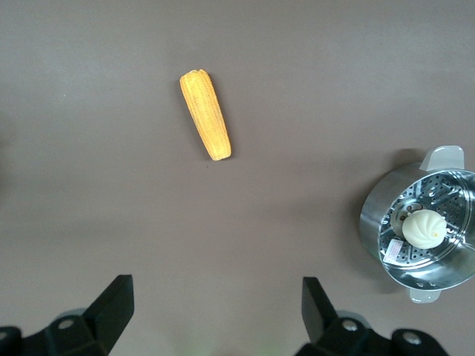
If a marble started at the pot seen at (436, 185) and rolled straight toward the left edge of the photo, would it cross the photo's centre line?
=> Yes.
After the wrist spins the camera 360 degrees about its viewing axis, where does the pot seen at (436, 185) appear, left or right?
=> Right.
